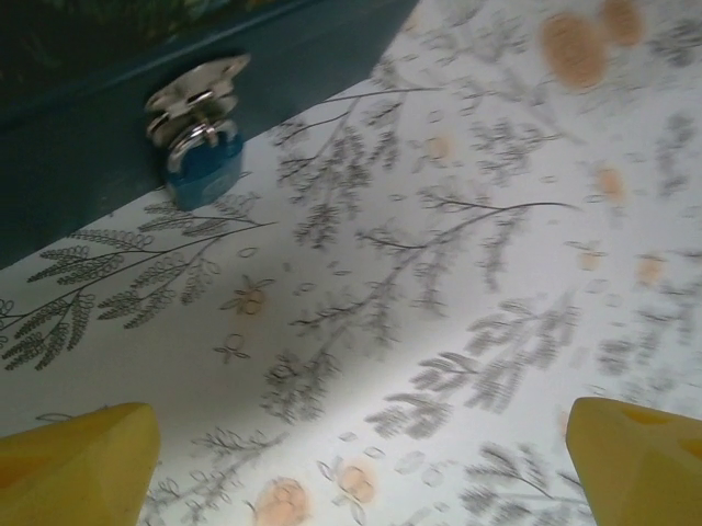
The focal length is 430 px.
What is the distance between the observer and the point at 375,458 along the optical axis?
154mm

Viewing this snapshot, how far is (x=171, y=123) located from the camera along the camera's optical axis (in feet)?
0.317

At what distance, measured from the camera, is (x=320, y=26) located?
99 millimetres

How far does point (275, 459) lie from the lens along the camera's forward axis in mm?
143

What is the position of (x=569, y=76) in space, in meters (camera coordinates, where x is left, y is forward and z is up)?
(-0.103, 0.203, 0.090)

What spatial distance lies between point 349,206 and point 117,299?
8.4cm

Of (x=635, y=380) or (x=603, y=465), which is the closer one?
(x=603, y=465)

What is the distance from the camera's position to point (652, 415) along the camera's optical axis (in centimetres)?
8.0

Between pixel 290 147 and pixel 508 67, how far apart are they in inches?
4.32

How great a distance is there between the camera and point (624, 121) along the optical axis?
0.212m

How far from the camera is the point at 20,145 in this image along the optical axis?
0.071 m

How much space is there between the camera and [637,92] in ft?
0.711

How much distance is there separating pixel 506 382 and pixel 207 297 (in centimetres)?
12.1

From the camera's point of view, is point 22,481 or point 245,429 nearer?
point 22,481

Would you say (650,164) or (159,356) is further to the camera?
(650,164)

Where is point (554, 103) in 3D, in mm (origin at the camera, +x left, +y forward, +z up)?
(-93, 198, 75)

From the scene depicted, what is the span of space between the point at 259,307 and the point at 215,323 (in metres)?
0.015
